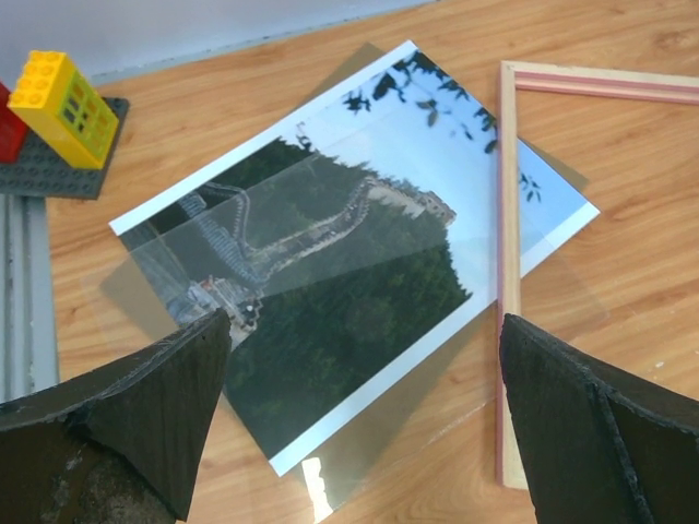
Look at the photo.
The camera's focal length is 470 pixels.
Judging from the image, how far is the point at 677,439 from the point at 14,257?
Options: 60 cm | 127 cm

60 cm

What's the depth of the point at 616,178 in this frame?
Options: 32 cm | 49 cm

49 cm

Give me the range from the camera to the point at 507,78.
Options: 25 cm | 12 cm | 51 cm

51 cm

At what distance from the camera does the point at 192,268 appear?
Options: 25 cm | 47 cm | 14 cm

47 cm

How much is the distance from the point at 547,68 to the point at 507,78? In cm, please.

5 cm

